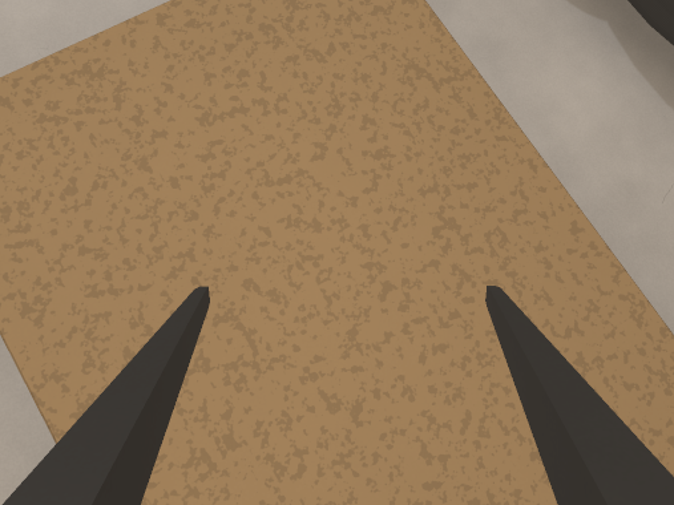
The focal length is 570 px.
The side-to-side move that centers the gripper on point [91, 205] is 3 inches left.
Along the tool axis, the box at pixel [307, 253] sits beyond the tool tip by 2 inches.
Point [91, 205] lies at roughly 7 inches from the camera.
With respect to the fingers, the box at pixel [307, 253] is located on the left.
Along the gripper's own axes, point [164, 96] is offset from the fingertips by 2 inches left, 1 inch up and 3 inches forward.
